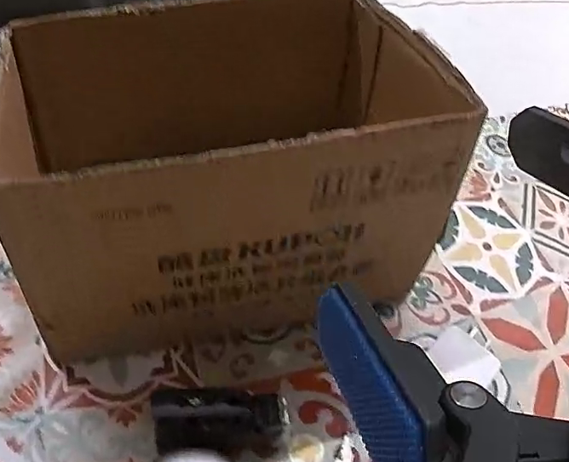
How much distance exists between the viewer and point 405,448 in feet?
0.26

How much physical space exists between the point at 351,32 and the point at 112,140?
182mm

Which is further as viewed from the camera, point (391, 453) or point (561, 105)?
point (561, 105)

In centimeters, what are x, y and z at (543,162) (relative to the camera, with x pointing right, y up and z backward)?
(7.2, 1.5, -13.0)

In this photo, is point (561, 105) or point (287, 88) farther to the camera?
point (561, 105)

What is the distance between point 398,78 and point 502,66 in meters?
0.35

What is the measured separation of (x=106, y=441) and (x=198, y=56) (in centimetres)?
23.8

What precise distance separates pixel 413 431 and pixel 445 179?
0.630ft

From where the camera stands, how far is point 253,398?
26.7cm

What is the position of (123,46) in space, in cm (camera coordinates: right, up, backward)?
(-9.5, 11.2, -29.1)

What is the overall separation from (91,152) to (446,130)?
0.24 m

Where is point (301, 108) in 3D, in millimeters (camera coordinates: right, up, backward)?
(14, 88, -377)

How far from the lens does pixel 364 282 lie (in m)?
0.30

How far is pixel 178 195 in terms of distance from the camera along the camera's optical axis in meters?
0.20

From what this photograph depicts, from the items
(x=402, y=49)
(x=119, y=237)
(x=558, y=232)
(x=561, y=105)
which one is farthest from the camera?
(x=561, y=105)

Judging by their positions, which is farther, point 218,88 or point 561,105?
point 561,105

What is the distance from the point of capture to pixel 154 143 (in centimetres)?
35.6

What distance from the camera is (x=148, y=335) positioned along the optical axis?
0.28 meters

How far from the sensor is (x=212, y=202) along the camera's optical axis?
0.695 ft

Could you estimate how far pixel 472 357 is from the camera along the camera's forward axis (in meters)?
0.29

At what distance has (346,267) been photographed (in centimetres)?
28.4

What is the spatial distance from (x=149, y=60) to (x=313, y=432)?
0.24 metres

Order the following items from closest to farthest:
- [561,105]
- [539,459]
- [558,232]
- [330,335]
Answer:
1. [539,459]
2. [330,335]
3. [558,232]
4. [561,105]
